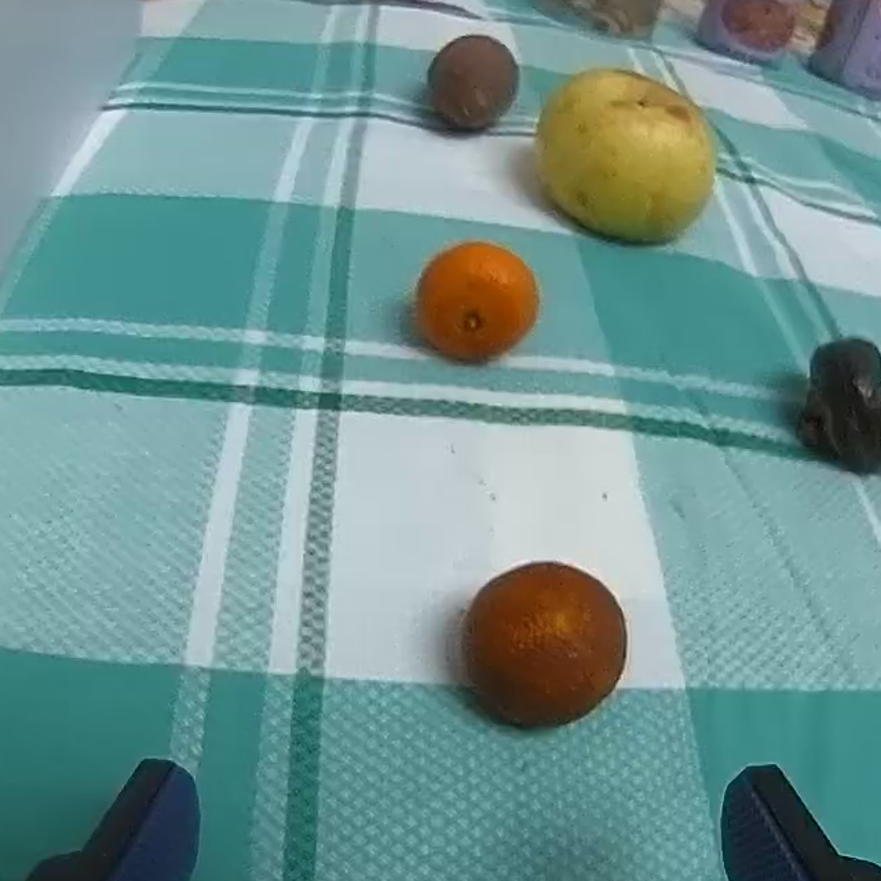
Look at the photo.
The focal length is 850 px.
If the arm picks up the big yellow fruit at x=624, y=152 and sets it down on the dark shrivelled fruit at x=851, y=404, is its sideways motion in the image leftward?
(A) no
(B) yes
(A) no
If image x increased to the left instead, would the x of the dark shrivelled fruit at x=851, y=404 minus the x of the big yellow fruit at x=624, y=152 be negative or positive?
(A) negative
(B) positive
(A) negative
